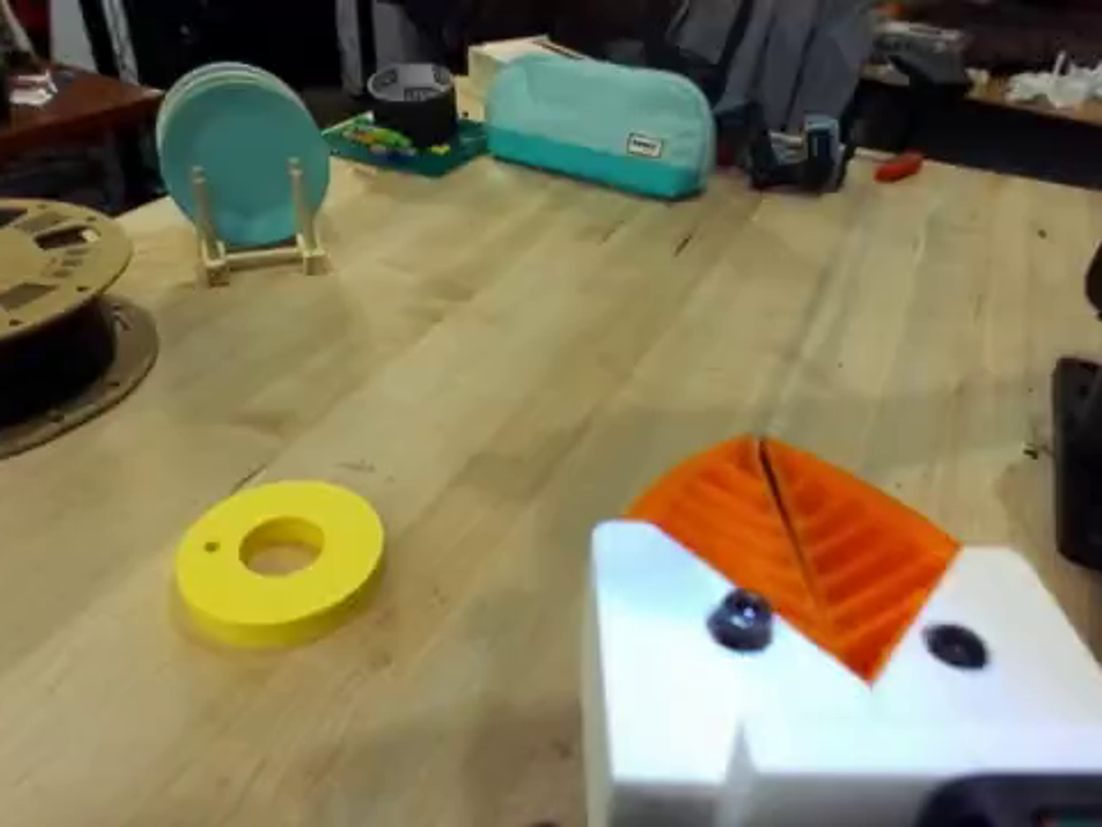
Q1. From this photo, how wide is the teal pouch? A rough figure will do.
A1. roughly 100 millimeters

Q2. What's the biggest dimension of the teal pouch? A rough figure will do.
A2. roughly 221 millimeters

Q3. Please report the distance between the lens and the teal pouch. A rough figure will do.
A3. roughly 761 millimeters

